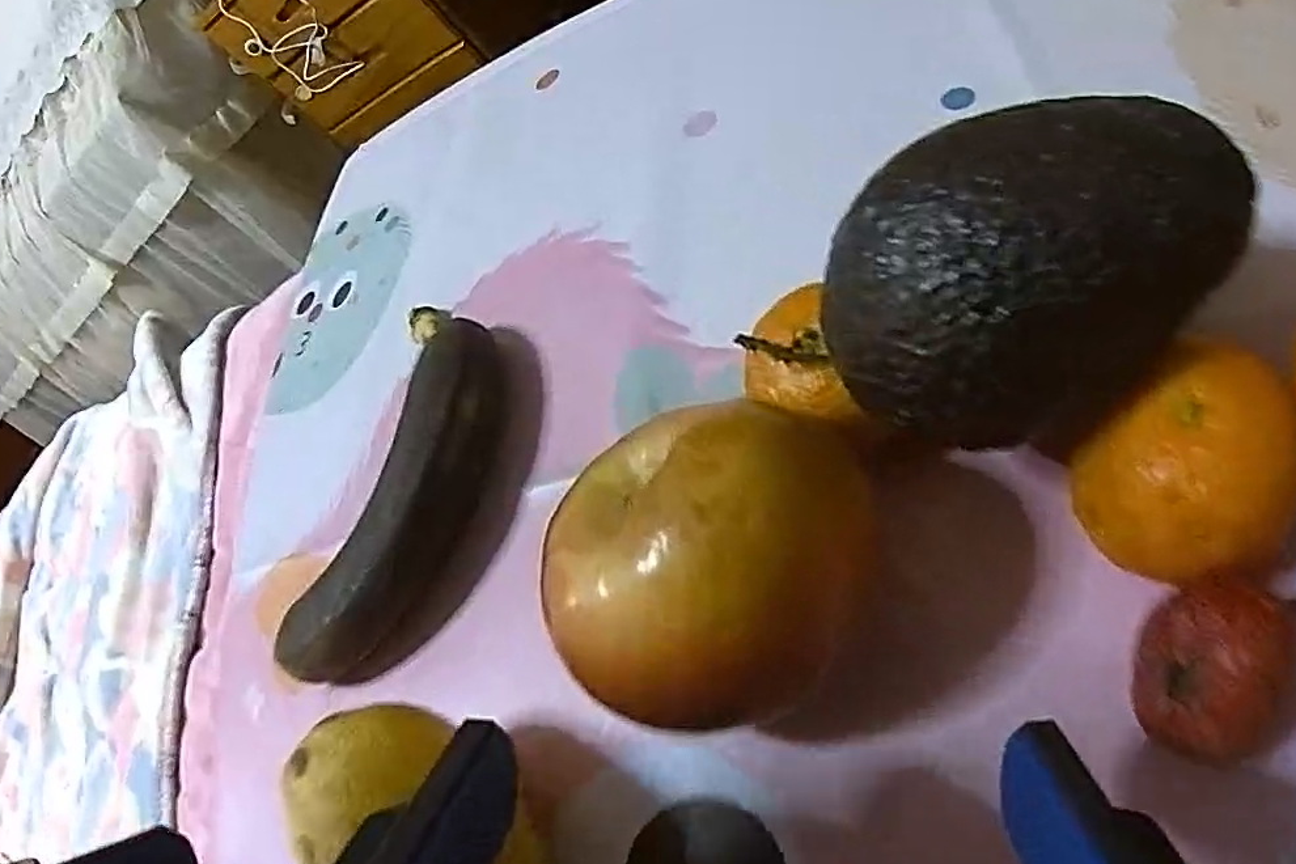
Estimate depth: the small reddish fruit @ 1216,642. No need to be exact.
Around 11 cm
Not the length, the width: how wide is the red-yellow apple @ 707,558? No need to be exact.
Around 6 cm
